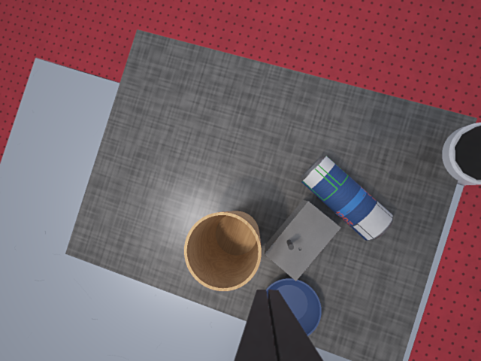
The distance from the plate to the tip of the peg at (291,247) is 1.4 in.
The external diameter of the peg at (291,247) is 0.3 in.
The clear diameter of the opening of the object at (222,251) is 3.2 in.
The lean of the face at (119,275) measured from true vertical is 86 deg.
